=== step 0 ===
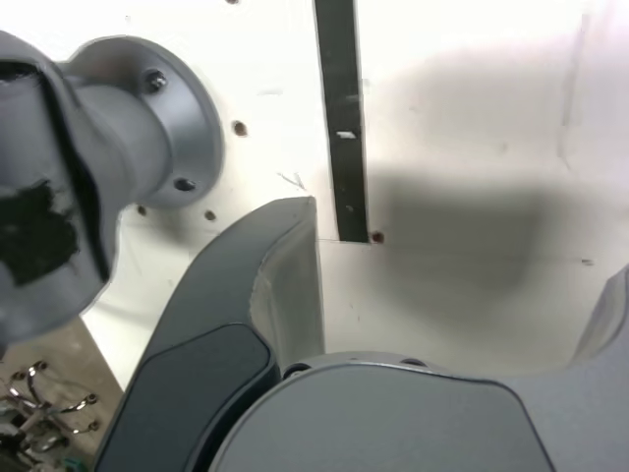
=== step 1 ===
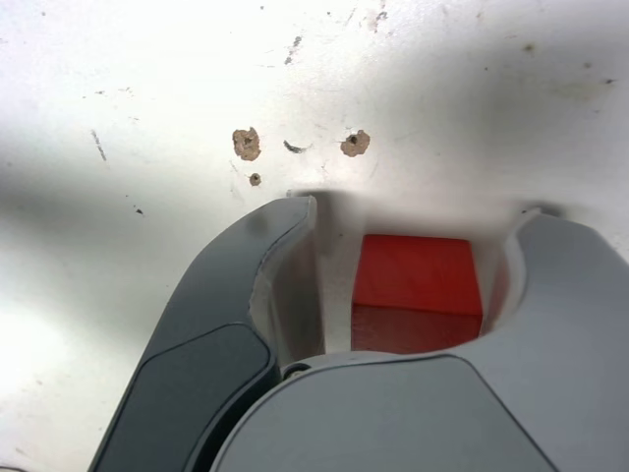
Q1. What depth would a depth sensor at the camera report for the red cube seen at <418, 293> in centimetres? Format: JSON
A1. {"result_cm": 12.1}

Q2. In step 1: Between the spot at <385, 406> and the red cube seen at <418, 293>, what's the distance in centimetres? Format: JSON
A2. {"result_cm": 7.1}

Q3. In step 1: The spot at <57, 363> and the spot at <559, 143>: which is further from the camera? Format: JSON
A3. {"result": "spot at <57, 363>"}

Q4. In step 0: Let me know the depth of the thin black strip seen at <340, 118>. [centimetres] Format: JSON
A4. {"result_cm": 20.1}

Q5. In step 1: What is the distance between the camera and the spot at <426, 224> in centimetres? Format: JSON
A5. {"result_cm": 14.4}

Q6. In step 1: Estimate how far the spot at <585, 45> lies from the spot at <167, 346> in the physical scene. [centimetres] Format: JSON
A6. {"result_cm": 12.8}

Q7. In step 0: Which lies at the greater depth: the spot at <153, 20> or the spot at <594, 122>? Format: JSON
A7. {"result": "spot at <153, 20>"}

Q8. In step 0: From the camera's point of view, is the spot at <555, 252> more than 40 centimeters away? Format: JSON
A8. {"result": false}

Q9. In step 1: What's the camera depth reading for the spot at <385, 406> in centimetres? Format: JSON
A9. {"result_cm": 5.5}

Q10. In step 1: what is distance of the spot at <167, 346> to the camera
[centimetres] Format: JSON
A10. {"result_cm": 7.3}

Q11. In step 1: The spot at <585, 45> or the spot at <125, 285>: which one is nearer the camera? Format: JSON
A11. {"result": "spot at <585, 45>"}

